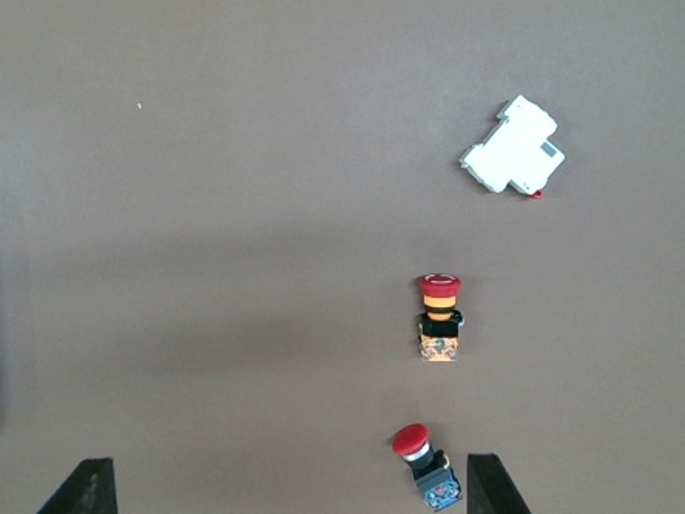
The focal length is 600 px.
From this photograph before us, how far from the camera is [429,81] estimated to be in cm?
54.2

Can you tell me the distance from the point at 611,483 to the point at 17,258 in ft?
2.068

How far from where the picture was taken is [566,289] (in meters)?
0.566

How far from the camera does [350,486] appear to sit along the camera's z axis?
0.606 metres

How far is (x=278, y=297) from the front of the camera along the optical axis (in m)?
0.580

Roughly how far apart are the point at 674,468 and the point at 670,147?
12.24 inches

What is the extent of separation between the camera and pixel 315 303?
0.579 m

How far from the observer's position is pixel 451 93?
54.3 cm

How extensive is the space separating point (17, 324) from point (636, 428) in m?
0.623

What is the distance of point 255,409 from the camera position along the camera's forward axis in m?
0.599

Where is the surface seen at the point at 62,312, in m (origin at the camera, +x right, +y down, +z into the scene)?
(-0.281, 0.056, 0.593)

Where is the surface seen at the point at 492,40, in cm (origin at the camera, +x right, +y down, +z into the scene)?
(13.5, -19.4, 53.5)

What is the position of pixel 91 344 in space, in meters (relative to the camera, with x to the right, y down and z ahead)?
(-0.253, 0.089, 0.596)

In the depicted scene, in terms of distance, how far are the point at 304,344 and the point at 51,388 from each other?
0.266 metres

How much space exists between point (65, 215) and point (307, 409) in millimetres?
306

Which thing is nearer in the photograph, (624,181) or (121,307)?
(624,181)

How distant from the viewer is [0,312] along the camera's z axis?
59.6 centimetres

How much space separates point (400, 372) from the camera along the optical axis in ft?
1.922

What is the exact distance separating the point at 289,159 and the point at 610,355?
358 millimetres
